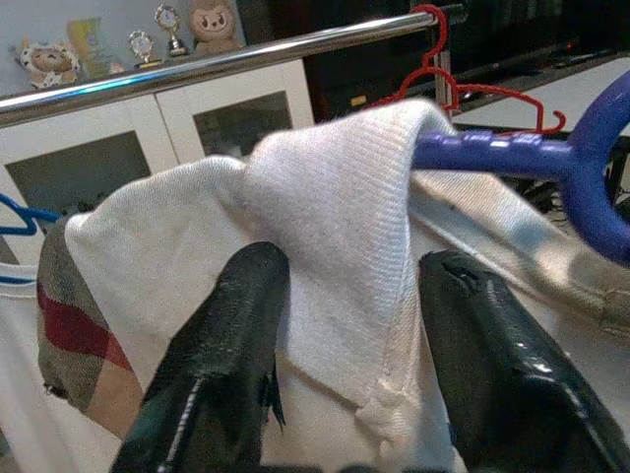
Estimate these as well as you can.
How much farther than the point at (611, 226) is the point at (301, 206) from the camera in m? Leave out the unit. 0.022
In this picture, how far from the camera is the point at (238, 193) in m? Leave out the unit. 0.110
Quick one: the point at (360, 295) or the point at (229, 452), which is farther out from the camera? point at (360, 295)
How far away does the point at (145, 167) sit from the point where this was shot in m? Leave out the unit. 0.861
Distance from the point at (611, 226) to the point at (229, 452) in m? Leave out the unit. 0.080
Let me check the distance from the point at (212, 186) to the point at (238, 193). (Unit: m) Leave out the unit. 0.009
Please determine how far apart the point at (145, 167) and the point at (360, 295) are. (Unit: m) Leave out the unit. 0.876
What's the z-distance of the point at (212, 186) from the camera in m? Leave out the unit. 0.113
